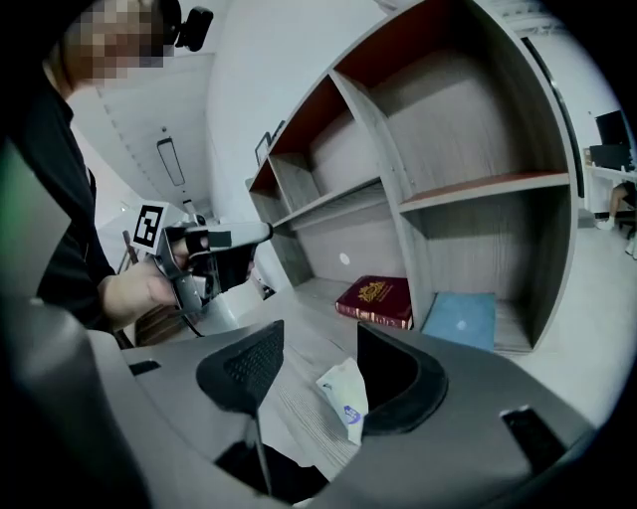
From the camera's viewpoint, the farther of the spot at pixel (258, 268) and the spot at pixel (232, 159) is the spot at pixel (258, 268).
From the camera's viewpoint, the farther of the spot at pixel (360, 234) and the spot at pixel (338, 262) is the spot at pixel (338, 262).
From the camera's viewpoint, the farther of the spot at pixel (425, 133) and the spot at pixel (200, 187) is the spot at pixel (200, 187).
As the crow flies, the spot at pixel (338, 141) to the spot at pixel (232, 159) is 44 inches.
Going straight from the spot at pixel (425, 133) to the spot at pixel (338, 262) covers 20 inches.
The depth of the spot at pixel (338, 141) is 14 inches.
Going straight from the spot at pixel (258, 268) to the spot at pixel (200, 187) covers 111 inches.
